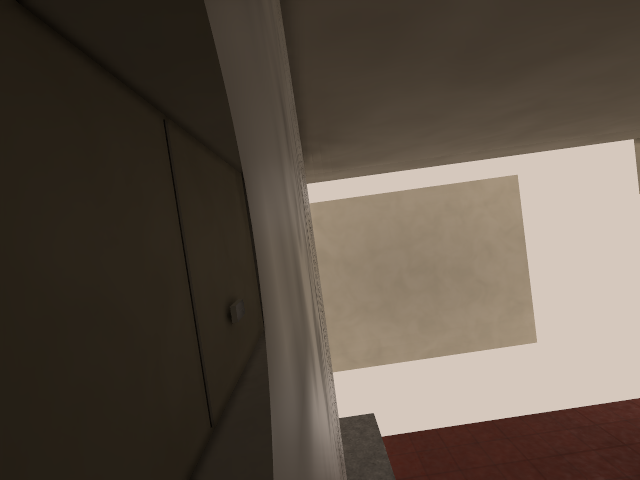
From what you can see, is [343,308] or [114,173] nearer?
[114,173]

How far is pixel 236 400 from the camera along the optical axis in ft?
3.92

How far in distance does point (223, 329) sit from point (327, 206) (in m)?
3.89

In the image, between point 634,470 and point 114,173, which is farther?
point 634,470

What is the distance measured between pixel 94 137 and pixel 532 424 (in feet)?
14.06

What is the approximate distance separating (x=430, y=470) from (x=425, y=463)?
9.1 cm

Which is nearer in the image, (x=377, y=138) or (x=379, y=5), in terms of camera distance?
(x=379, y=5)

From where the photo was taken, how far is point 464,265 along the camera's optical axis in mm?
5092

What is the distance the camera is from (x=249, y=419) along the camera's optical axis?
1.06m

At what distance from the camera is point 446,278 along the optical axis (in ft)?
16.71

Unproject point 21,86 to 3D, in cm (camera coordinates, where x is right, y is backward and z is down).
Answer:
(-44.7, -48.2, -23.0)

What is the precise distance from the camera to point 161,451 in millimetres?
716

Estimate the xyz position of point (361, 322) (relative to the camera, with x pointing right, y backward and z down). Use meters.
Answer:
(0.656, -5.090, 1.305)

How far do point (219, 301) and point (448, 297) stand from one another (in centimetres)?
459.9

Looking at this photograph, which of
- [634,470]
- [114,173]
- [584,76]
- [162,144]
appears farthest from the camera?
[634,470]

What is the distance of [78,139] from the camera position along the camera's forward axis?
0.59m

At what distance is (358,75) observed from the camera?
0.91 metres

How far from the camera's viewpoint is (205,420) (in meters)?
0.97

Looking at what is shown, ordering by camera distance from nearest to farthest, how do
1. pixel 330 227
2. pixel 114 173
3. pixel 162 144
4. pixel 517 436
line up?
pixel 114 173 < pixel 162 144 < pixel 517 436 < pixel 330 227

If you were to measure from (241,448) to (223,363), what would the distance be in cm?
34.6

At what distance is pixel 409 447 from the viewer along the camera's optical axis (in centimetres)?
321.6

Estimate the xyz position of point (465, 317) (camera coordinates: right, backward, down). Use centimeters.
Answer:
(231.4, -512.0, 123.3)

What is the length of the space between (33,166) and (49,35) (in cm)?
25.4
